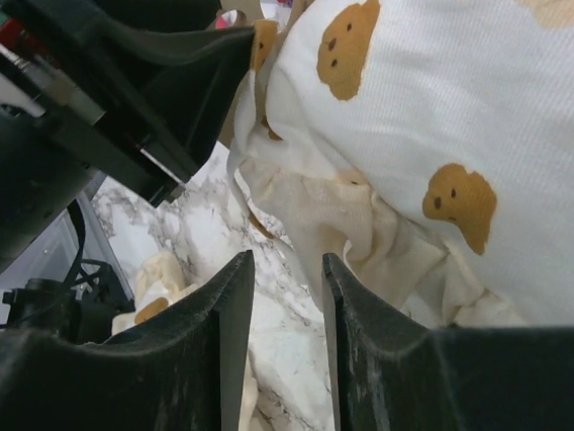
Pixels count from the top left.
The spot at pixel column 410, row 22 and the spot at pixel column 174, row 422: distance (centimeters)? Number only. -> 14.6
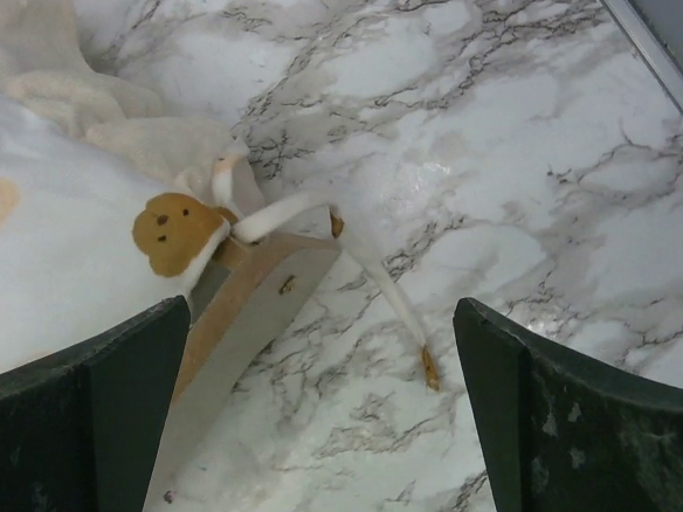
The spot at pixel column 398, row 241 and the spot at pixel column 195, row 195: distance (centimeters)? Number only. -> 15.5
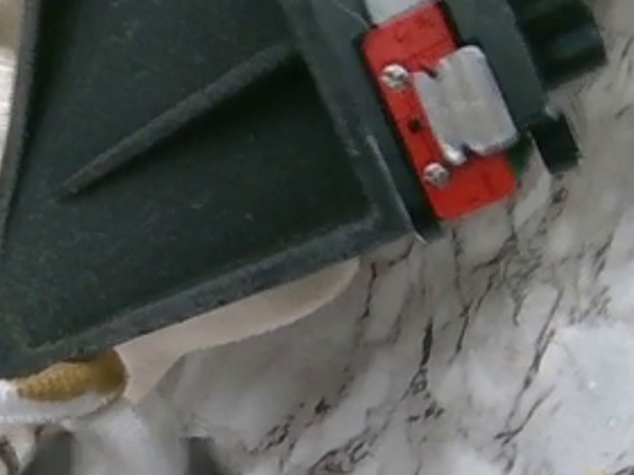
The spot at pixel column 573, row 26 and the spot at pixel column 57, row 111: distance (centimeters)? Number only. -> 6.9
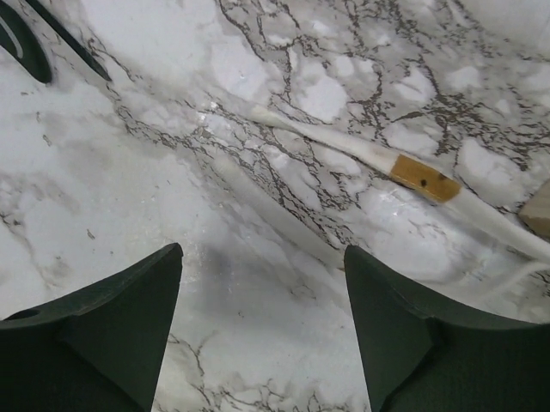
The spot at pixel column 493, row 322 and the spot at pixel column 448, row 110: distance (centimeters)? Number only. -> 12.8
